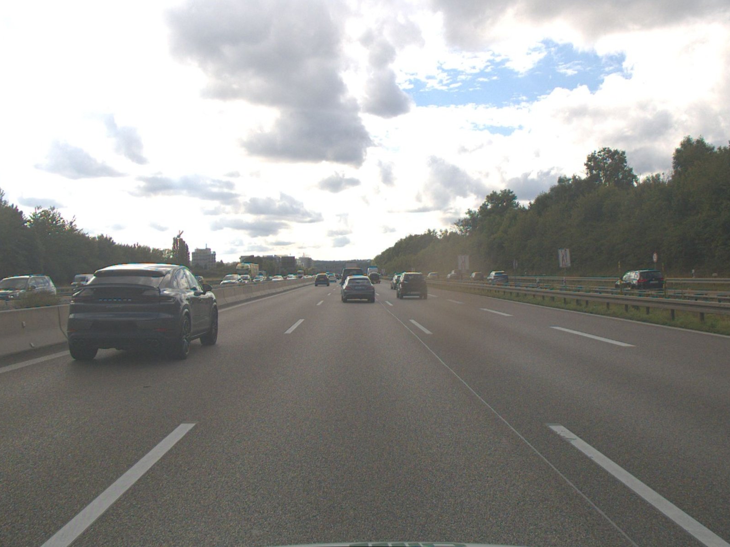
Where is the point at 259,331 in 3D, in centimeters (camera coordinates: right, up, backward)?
(-274, -144, -1920)

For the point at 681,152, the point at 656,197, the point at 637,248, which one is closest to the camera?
the point at 637,248

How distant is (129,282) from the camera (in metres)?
11.1

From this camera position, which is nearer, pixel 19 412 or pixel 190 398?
pixel 19 412

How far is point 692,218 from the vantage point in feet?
191

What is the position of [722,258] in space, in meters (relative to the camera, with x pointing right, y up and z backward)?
(25.83, 1.06, -53.04)

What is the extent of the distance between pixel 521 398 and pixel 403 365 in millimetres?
3208

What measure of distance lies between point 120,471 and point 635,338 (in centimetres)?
1358

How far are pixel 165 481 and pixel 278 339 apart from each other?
1145 cm

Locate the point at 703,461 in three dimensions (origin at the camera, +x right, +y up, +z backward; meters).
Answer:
(2.72, -1.44, -5.91)

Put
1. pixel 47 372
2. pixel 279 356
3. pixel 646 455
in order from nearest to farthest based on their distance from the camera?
pixel 646 455
pixel 47 372
pixel 279 356

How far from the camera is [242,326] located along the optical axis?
21.0 m

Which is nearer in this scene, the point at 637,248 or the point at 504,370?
the point at 504,370

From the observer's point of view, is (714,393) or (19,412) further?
(714,393)

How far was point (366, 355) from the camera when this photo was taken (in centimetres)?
1349

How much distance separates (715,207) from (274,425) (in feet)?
182

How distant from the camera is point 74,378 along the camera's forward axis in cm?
1086

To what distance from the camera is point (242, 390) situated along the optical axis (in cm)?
955

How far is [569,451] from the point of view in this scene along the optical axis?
20.2 ft

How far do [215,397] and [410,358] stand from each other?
187 inches

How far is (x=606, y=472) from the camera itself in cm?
559

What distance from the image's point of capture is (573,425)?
7.24 m

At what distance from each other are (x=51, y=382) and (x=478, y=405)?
6.11 m
